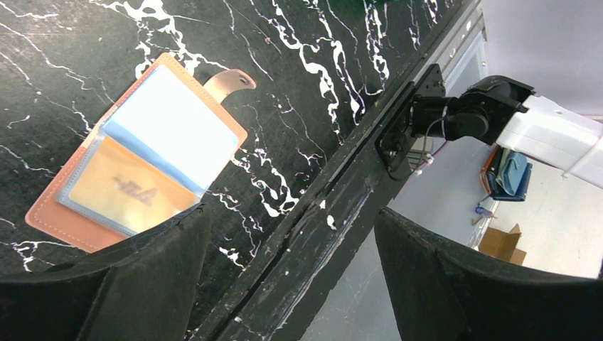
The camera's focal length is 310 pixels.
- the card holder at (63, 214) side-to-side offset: Left by 5 inches.
